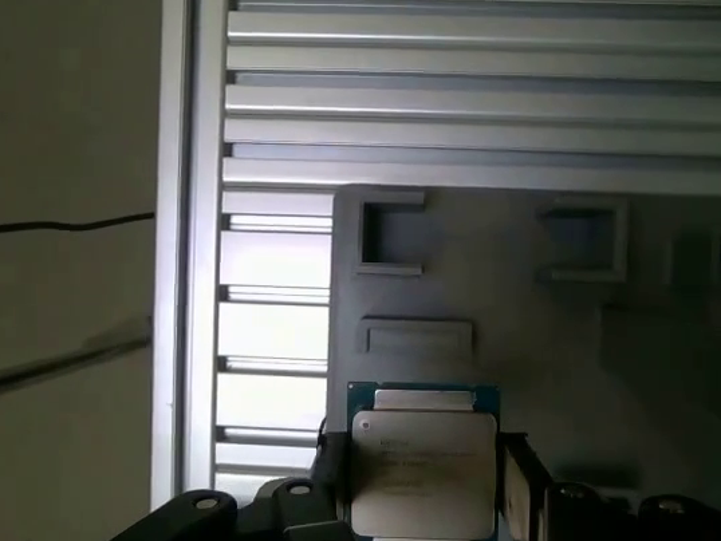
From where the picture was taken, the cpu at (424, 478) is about 152 mm away.
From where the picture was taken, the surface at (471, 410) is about 156 mm away.
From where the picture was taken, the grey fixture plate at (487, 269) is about 279 mm away.
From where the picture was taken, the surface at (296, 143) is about 295 mm away.
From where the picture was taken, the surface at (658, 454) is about 272 mm away.
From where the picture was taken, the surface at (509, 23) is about 285 mm away.
